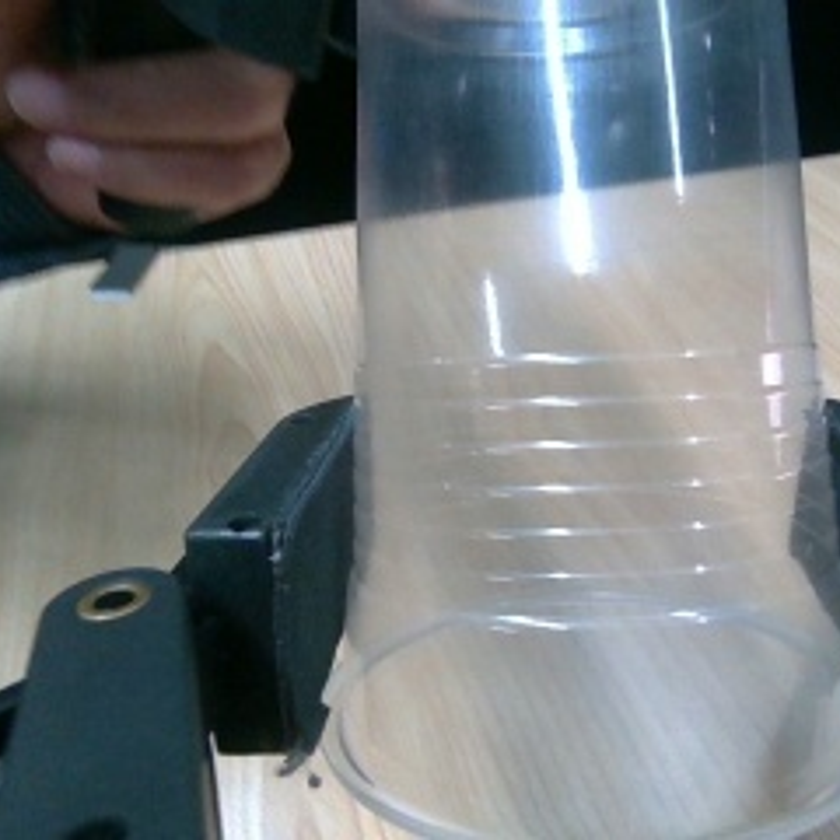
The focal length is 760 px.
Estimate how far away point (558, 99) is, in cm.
8.3
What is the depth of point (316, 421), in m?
0.099
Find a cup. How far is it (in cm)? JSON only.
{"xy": [593, 435], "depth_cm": 8.6}
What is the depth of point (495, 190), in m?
0.085
